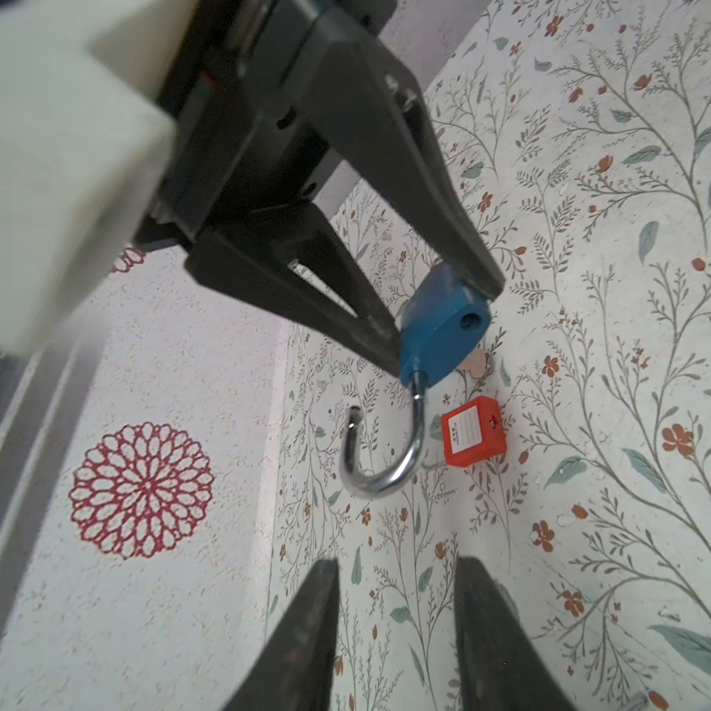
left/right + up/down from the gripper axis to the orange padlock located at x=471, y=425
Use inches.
right: 2.3, then down: 3.6
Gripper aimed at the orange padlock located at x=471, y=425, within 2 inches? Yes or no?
no
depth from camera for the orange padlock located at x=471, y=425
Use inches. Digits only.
11.7
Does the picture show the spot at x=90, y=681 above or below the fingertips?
below
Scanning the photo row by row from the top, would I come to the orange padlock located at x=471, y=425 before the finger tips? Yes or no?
yes
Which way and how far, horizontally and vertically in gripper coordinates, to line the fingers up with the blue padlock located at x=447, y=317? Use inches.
right: 0.7, then up: 1.7
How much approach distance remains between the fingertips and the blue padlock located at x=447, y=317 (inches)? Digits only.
2.0
